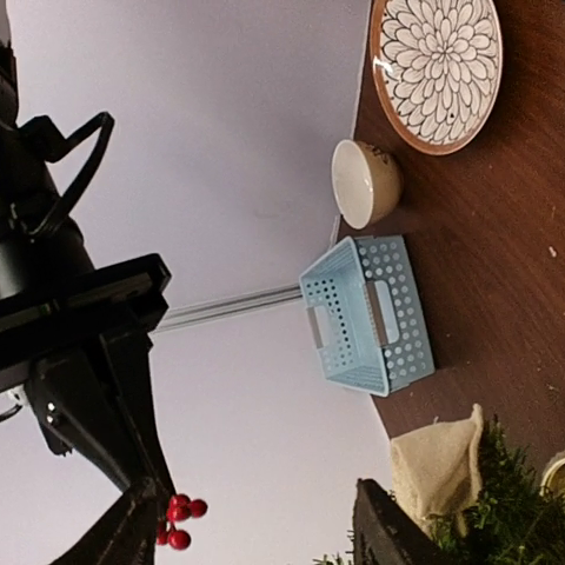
(1) what move, relative to the hand itself, reaches the red ball seen at 179,538
Measure in mm.
Solution: 28 mm to the left / 48 mm down / 15 mm forward
